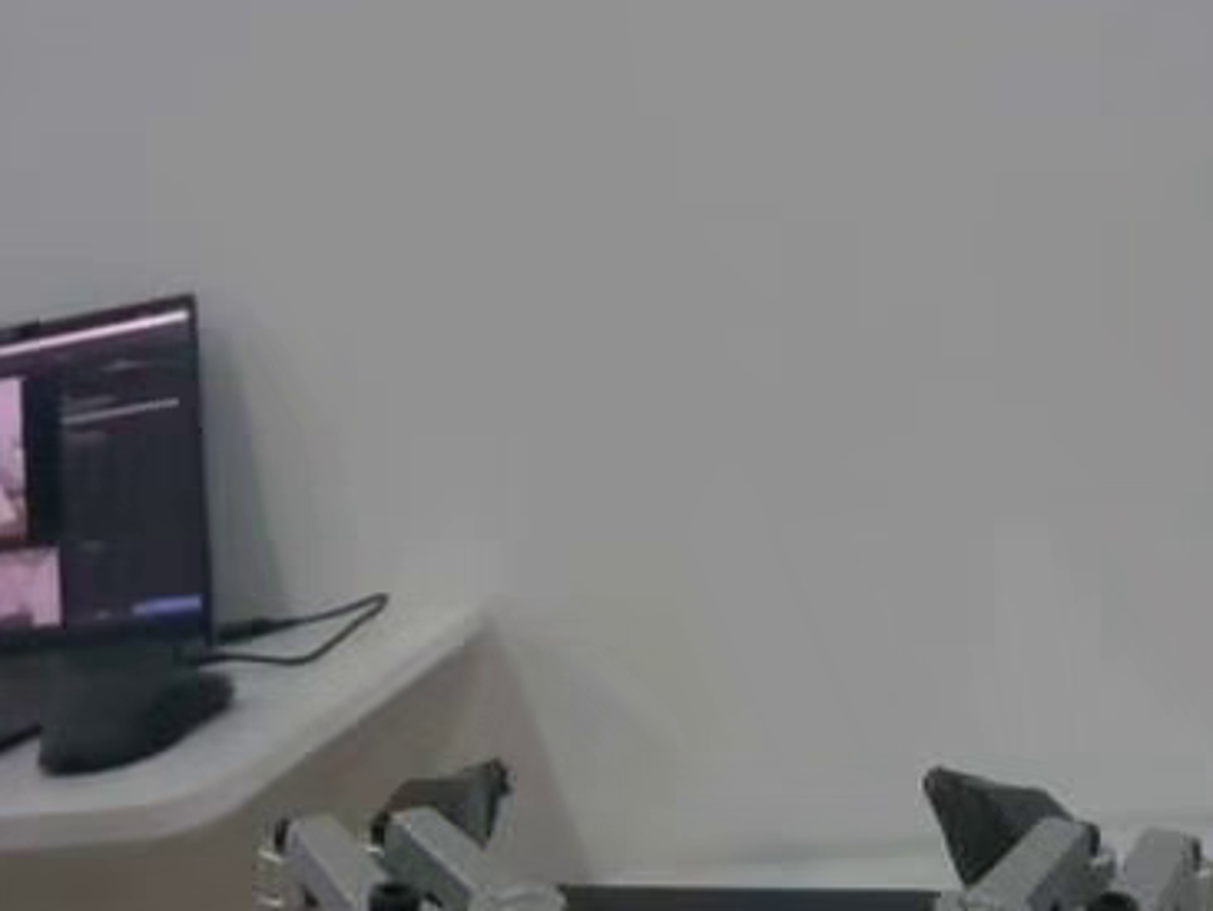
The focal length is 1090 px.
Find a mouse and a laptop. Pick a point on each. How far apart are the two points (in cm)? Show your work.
Mouse: at (104, 737), depth ≈ 51.6 cm
Laptop: at (1, 448), depth ≈ 80.9 cm
Offset across the image ≈ 28.1 cm
Depth offset = 80.9 - 51.6 = 29.3 cm
Distance = √(offset across the image² + depth offset²) = √(28.1² + 29.3²) = 40.6 cm
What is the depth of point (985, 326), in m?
0.704
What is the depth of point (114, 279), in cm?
83.2
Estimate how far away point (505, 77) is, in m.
0.752
